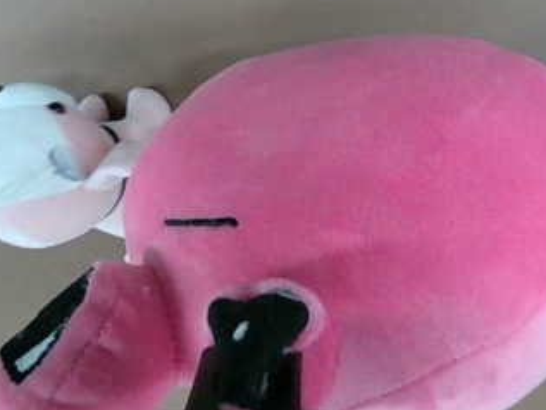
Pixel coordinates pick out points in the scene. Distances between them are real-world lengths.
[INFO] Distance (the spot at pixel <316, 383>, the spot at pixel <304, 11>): 38.4 cm
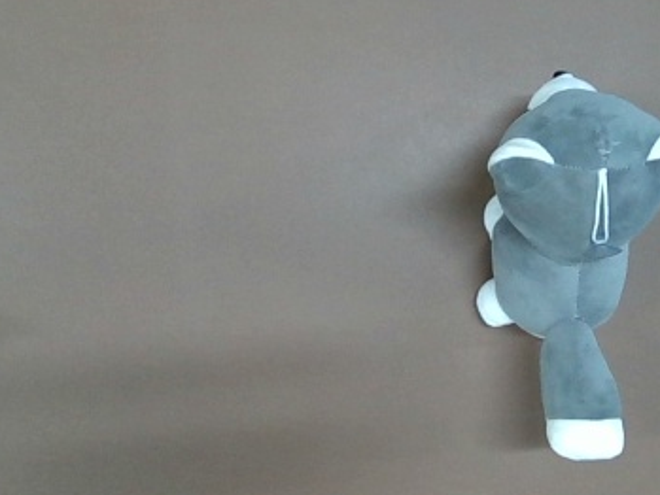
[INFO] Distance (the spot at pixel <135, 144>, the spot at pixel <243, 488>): 30.4 cm
